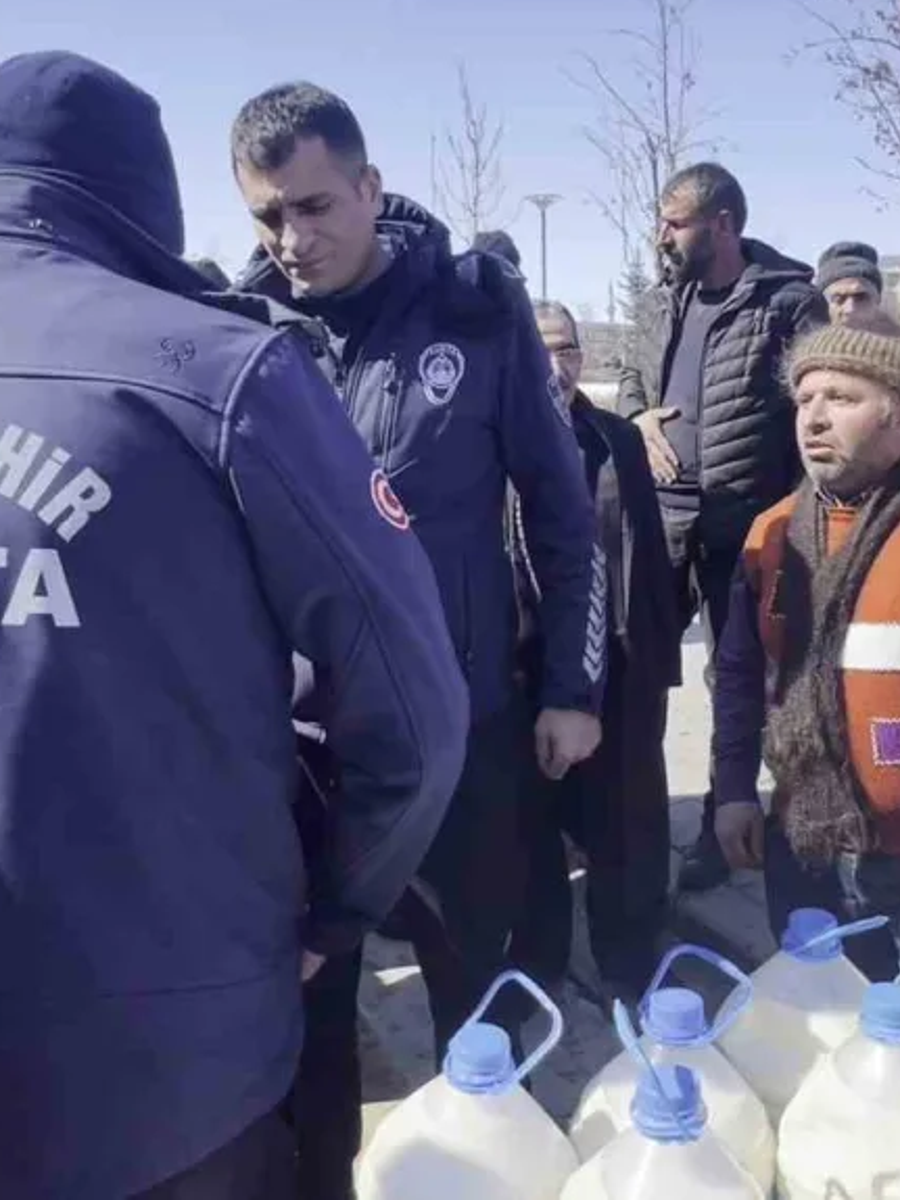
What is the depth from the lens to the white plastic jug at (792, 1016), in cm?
141.7
